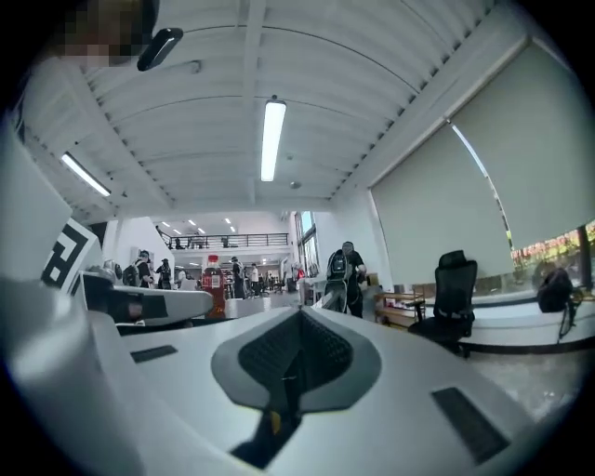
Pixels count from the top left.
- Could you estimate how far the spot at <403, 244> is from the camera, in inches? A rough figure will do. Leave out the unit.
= 69
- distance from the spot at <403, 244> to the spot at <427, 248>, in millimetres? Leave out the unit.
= 376
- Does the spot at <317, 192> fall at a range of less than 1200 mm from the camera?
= no
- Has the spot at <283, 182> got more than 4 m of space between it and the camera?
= no
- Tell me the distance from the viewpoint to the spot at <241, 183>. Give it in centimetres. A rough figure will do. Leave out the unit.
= 234
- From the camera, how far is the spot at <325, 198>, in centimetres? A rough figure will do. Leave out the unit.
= 331
